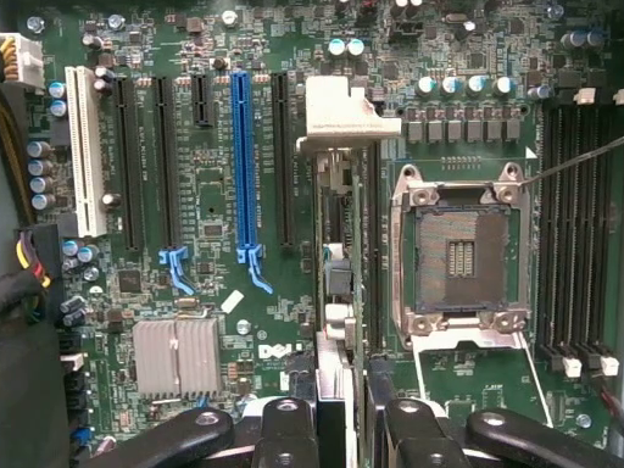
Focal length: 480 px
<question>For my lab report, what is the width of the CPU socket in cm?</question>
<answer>My estimate is 7.7 cm.</answer>
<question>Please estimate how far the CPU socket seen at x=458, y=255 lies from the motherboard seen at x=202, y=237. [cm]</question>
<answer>About 14.0 cm, straight-line.</answer>
